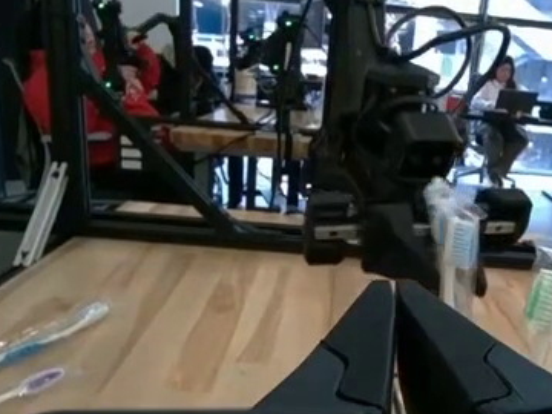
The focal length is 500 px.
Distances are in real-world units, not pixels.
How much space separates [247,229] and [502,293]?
1.214 ft

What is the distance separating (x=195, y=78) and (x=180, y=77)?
67 millimetres

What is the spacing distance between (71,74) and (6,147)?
3.27 meters

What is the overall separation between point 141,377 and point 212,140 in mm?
1371

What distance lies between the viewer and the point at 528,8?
4.26 metres

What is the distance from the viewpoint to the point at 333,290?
2.033ft

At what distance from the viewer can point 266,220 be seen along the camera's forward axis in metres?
0.83

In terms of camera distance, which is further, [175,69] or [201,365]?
[175,69]

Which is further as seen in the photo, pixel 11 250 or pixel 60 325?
pixel 11 250

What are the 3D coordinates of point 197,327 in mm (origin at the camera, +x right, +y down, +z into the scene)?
(-79, 124, 529)

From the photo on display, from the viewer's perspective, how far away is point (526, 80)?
4.41m

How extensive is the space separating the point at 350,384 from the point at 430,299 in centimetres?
3.5

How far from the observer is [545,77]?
14.334ft

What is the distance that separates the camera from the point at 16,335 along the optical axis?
1.662 feet

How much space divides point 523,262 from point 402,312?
0.70 m

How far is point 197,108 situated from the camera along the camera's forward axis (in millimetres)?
2140

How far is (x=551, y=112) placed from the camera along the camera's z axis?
4.16m

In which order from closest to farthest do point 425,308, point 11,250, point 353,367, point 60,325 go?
point 353,367, point 425,308, point 60,325, point 11,250

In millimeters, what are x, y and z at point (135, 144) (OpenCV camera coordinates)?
(-188, -85, 726)

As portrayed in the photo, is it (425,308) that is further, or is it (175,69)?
(175,69)

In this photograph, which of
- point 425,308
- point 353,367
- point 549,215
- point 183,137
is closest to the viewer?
point 353,367

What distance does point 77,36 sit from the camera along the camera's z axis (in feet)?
2.27

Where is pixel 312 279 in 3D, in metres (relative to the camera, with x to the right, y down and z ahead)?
(0.048, 0.095, 0.648)
